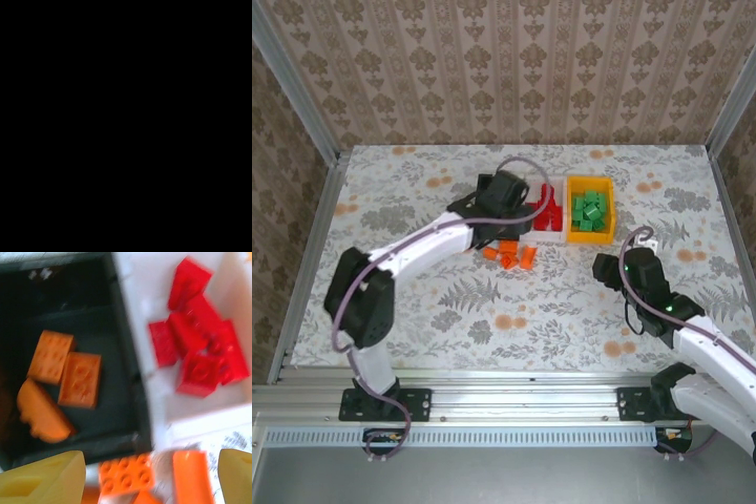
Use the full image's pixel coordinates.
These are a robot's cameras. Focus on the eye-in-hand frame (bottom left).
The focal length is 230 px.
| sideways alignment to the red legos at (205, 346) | 5.5 cm right |
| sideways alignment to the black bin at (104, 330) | 5.1 cm left |
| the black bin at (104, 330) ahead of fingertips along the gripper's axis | 18.8 cm |
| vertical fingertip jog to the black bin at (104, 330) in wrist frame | 0.3 cm up |
